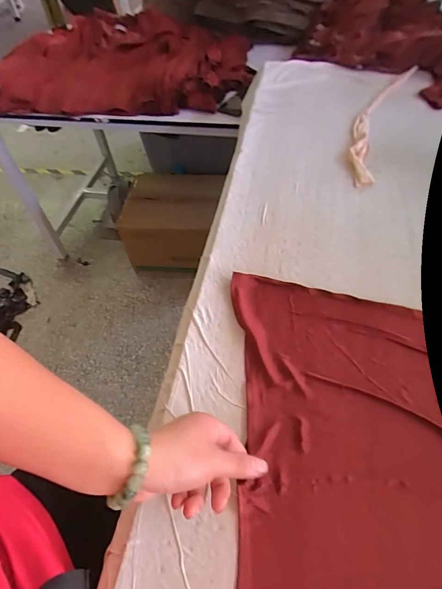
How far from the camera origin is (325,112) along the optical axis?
88.4 centimetres

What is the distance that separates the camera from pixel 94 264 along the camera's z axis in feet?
6.145

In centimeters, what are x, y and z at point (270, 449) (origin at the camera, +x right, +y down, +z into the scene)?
(5.6, 17.5, 41.2)

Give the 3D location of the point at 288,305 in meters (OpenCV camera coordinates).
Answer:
(0.098, 0.016, 0.532)

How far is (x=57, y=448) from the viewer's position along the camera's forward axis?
29.3 centimetres

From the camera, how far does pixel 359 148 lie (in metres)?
0.732

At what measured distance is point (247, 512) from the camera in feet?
1.251

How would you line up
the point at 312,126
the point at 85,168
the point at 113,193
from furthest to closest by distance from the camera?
1. the point at 85,168
2. the point at 113,193
3. the point at 312,126

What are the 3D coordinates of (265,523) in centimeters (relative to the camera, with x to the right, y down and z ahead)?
(4.6, 23.4, 37.4)

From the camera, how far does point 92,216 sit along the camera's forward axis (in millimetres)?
2115

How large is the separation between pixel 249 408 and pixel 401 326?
23.7 centimetres

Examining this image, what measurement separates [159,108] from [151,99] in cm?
3.4

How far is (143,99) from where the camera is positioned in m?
1.132

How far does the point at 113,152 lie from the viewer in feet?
7.668

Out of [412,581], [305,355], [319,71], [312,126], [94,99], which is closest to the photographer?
[412,581]

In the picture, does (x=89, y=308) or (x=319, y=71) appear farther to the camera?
(x=89, y=308)

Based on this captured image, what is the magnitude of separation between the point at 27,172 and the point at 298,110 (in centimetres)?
220.3

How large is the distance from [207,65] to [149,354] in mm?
1077

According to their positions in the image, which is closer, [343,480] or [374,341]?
[343,480]

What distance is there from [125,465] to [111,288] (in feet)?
5.007

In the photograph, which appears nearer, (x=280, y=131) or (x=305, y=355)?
(x=305, y=355)

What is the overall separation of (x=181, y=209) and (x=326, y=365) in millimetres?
1209

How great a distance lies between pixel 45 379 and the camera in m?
0.314
